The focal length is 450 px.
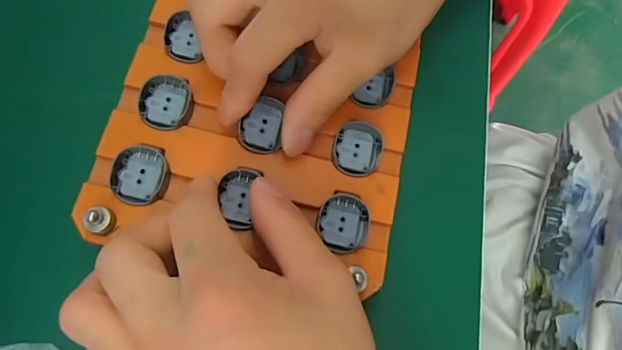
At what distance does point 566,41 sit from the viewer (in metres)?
1.145

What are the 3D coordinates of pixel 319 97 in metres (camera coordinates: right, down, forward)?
(0.004, -0.037, 0.210)

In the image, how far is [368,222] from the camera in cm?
22.5

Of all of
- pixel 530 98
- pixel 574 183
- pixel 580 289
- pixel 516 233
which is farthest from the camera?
pixel 530 98

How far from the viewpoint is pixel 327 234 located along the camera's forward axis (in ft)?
0.722

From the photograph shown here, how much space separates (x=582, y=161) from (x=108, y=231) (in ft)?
0.977

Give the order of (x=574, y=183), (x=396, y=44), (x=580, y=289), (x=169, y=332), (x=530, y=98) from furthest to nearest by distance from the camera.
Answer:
1. (x=530, y=98)
2. (x=574, y=183)
3. (x=580, y=289)
4. (x=396, y=44)
5. (x=169, y=332)

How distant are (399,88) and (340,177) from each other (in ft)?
0.216

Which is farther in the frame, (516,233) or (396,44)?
(516,233)

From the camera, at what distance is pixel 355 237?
221 mm

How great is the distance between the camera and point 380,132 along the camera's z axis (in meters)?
0.241

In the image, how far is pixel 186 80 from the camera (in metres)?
0.237

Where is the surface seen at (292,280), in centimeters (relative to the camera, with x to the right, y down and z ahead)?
(-0.7, 3.8, 16.2)

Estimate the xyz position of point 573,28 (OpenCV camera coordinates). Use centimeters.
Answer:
(67.3, -37.6, 114.5)

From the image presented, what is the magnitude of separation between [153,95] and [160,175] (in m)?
0.044

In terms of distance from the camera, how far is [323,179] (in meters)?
0.230

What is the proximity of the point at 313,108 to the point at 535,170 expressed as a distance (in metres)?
0.232

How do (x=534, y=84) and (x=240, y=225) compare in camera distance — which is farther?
(x=534, y=84)

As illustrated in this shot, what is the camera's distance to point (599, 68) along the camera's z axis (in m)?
1.124

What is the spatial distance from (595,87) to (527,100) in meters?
0.175

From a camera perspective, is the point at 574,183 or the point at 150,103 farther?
the point at 574,183

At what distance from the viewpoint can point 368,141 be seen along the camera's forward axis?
0.238m

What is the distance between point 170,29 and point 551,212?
0.897 feet
